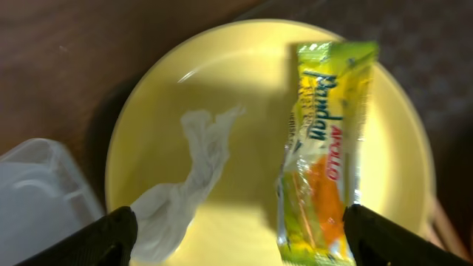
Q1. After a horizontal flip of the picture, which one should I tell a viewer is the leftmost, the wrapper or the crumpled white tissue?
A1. the wrapper

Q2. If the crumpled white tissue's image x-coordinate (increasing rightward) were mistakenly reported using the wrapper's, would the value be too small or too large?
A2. too large

